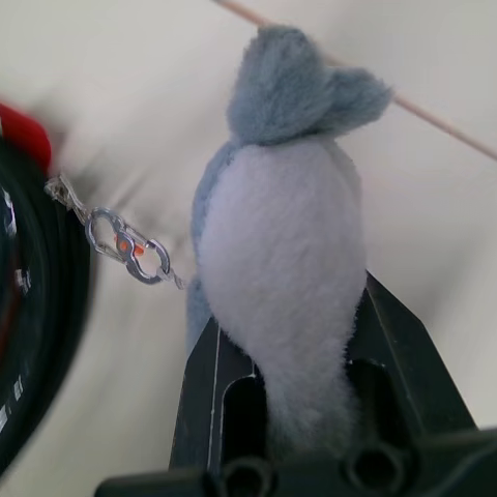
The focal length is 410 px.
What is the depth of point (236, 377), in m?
0.06
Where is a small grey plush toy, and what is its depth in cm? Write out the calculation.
Position in the image: (276, 222)
Opposite edges: (266, 392), (304, 35)
Size in pixels = √((304 - 266)² + (392 - 35)²) = 359 px
True size ≈ 6.2 cm
Depth = focal length · true size / size in pixels = 410 · 6.2 / 359 = 7.1 cm
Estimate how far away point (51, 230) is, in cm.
13.9
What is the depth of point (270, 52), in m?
0.07
